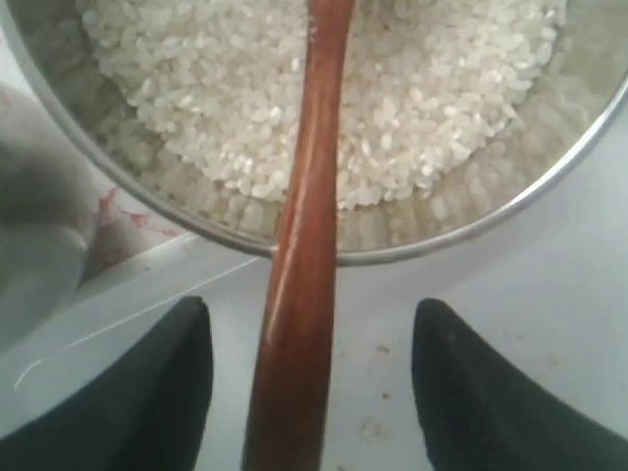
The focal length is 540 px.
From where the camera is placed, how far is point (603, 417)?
191mm

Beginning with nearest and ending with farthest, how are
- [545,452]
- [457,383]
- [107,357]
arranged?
[545,452] → [457,383] → [107,357]

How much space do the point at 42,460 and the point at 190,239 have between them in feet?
0.36

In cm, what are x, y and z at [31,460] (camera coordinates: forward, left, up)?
(6.5, 3.3, -2.6)

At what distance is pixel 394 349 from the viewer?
0.595 ft

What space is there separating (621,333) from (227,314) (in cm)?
13.5

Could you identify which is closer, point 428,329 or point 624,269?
point 428,329

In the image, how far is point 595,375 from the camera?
0.623 feet

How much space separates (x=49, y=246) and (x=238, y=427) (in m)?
0.09

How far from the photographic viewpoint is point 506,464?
0.235 feet

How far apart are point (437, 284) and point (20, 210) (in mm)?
125

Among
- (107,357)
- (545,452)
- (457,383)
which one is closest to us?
(545,452)

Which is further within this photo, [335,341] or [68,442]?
[335,341]

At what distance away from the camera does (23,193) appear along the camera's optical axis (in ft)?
0.36

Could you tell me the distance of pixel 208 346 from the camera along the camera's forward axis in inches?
4.62

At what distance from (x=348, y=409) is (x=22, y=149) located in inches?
4.93

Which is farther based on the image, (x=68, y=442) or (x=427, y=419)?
(x=427, y=419)

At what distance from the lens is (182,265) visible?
171mm

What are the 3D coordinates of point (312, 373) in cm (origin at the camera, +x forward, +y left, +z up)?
(9.7, 0.0, -2.4)

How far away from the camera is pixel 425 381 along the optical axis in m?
0.11

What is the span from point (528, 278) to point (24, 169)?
0.501 ft

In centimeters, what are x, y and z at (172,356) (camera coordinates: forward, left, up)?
(9.3, 2.4, -2.1)

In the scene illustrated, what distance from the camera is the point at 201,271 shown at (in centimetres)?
17.2
